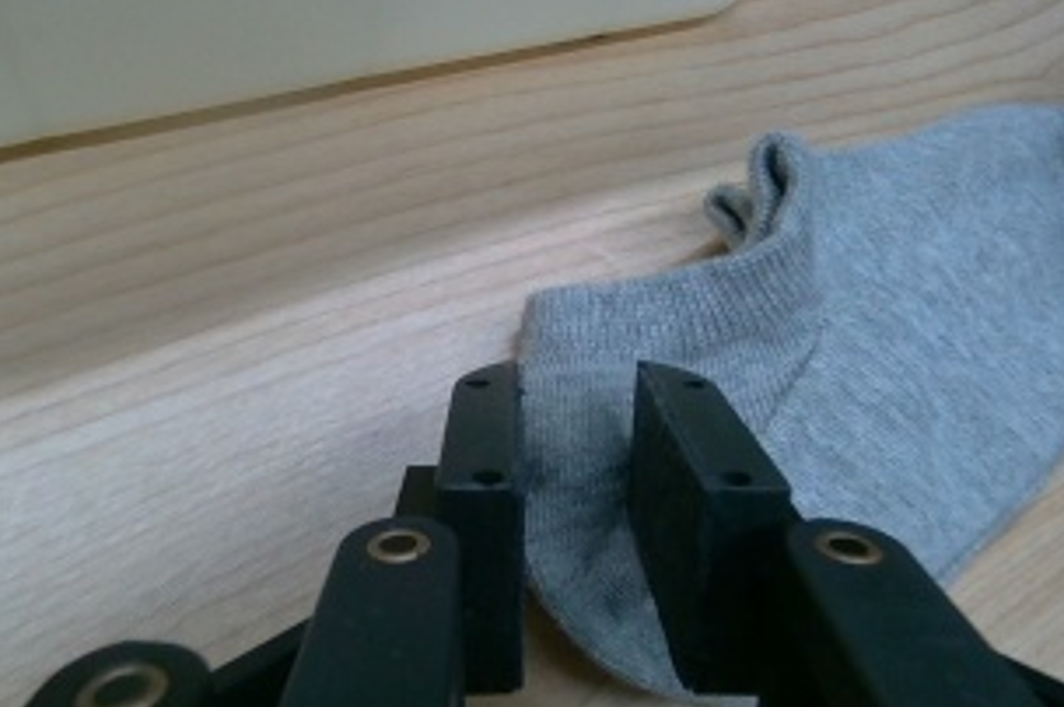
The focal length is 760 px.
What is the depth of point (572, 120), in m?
0.159
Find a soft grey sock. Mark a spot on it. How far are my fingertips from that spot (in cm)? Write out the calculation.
Where the fingertips would meet: pixel (570, 426), depth ≈ 11.2 cm
Soft grey sock: pixel (929, 323), depth ≈ 14.5 cm
Forward = object depth - fingertip depth = 14.5 - 11.2 = 3.3 cm
Right of the fingertips ≈ 7.2 cm
Down from the fingertips ≈ -1.8 cm
Total distance = sqrt(forward^2 + right^2 + down^2) = sqrt(3.3^2 + 7.2^2 + (-1.8)^2) = 8.1 cm
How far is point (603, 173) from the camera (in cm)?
15.4
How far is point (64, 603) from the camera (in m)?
0.097
